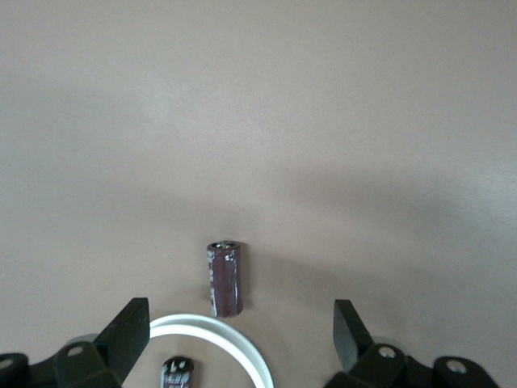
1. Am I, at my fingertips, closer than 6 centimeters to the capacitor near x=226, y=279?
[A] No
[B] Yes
[A]
